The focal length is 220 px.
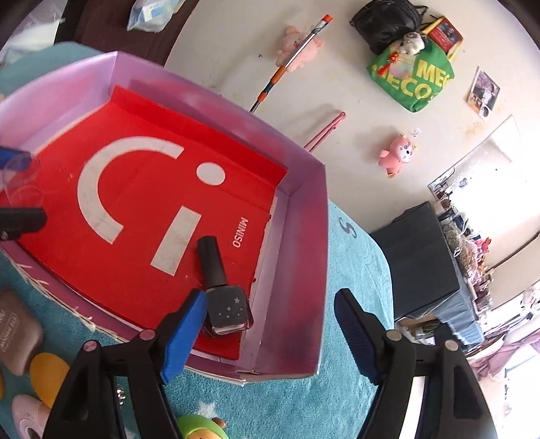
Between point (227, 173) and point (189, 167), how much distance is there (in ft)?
0.140

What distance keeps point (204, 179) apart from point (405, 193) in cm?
132.0

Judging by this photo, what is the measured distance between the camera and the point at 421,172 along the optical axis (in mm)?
1039

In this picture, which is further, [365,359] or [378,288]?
[378,288]

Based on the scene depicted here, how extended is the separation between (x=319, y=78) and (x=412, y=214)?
970mm

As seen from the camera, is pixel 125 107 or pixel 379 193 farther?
pixel 379 193

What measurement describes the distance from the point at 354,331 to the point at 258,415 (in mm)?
113

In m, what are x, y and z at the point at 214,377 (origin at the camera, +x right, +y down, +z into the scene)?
(-0.030, 0.083, 0.090)

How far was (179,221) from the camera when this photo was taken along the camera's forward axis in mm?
175

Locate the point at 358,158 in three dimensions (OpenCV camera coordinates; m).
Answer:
(0.494, -0.346, 1.122)

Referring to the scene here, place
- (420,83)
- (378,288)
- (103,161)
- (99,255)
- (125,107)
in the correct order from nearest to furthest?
(99,255)
(103,161)
(125,107)
(378,288)
(420,83)

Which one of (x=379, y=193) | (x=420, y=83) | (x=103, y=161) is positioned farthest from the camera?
(x=379, y=193)

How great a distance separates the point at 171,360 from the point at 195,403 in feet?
0.264

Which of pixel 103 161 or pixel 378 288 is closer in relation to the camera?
pixel 103 161

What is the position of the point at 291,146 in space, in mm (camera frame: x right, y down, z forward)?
(23, -80, 230)

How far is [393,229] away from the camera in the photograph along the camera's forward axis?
1252 mm

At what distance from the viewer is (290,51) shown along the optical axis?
2.514 feet

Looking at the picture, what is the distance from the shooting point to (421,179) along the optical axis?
1068mm

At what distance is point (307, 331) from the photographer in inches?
4.63

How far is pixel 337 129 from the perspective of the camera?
41.32 inches

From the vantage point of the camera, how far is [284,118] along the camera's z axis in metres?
1.088

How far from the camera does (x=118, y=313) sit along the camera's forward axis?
10.7 cm

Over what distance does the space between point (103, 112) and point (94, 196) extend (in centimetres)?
13.2
